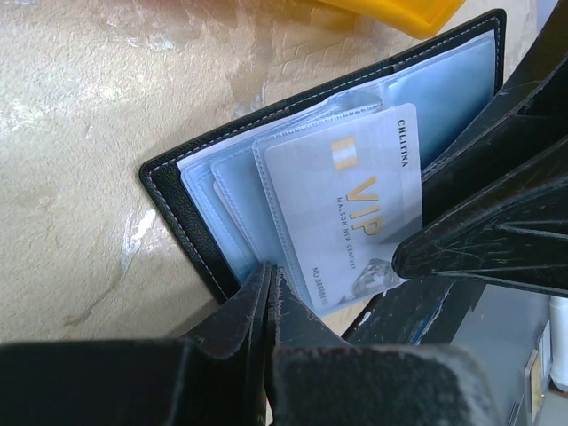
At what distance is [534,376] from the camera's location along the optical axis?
55.5cm

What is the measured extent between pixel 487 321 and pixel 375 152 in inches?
14.02

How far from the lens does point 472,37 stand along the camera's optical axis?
0.135 metres

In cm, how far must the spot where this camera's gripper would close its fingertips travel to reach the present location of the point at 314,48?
11.4

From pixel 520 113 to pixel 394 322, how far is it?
0.164m

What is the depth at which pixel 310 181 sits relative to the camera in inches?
5.04

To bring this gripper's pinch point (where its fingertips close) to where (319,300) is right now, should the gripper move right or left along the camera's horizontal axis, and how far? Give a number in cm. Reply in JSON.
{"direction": "right", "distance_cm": 2.1}

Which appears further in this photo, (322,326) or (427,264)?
(427,264)

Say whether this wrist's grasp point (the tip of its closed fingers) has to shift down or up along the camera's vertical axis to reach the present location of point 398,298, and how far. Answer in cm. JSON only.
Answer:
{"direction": "down", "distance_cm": 3.5}

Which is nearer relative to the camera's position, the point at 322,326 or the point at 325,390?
the point at 325,390

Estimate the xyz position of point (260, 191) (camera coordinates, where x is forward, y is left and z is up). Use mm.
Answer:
(131, 11, 9)

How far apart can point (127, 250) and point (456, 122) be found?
138 millimetres

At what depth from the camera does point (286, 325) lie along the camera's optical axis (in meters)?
0.085

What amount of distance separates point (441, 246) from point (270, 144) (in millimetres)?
69

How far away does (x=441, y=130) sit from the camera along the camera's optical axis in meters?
0.144

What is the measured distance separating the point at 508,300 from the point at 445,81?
41.2 centimetres

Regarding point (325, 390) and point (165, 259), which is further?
point (165, 259)

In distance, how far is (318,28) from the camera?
17.6 centimetres

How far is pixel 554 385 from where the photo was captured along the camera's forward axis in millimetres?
698

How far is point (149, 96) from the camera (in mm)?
119

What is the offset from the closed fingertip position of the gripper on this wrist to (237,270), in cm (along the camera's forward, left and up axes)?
(-0.7, 1.3, 0.2)

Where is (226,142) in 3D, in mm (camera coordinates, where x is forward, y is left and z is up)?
(122, 22, 26)

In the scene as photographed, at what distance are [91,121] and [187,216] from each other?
43 mm

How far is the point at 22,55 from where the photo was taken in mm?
95

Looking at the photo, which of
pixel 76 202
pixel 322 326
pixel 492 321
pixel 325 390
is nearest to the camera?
pixel 325 390

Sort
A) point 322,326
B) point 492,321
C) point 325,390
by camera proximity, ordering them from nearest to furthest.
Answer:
1. point 325,390
2. point 322,326
3. point 492,321

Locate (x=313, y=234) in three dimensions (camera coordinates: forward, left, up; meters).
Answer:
(0.139, -0.010, -0.008)
